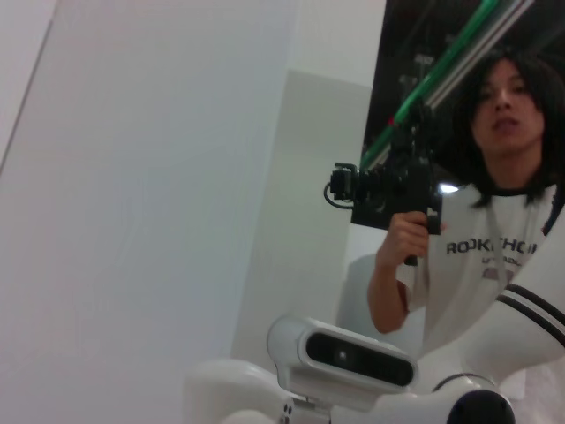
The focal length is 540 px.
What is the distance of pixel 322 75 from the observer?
6.494ft

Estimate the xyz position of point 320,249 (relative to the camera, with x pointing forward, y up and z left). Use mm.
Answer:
(1826, -119, -150)

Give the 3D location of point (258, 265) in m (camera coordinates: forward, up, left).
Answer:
(1.737, -0.165, 0.060)

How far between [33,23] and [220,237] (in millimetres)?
443

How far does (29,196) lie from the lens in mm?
829

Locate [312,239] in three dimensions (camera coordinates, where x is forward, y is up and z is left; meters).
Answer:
(1.826, -0.086, -0.123)

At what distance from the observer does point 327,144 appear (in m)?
1.92

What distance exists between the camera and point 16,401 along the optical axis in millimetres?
760

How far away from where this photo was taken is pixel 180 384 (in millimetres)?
812

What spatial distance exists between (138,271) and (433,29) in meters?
4.19

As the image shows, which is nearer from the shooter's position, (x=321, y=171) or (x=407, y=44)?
(x=321, y=171)

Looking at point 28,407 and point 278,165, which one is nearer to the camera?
point 28,407

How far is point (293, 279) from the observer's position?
5.811 ft

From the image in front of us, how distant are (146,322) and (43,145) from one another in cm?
32.2

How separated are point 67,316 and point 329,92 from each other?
55.45 inches

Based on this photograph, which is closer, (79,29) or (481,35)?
(79,29)

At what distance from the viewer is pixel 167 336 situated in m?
0.82

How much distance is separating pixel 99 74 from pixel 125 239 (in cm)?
27.9

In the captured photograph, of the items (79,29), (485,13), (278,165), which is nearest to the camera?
(79,29)

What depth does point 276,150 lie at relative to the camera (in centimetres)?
188.5

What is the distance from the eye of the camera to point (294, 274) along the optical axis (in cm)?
177.7

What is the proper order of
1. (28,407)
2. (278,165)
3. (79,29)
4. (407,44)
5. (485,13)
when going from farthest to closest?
(407,44)
(485,13)
(278,165)
(79,29)
(28,407)

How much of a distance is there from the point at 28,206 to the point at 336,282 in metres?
1.19
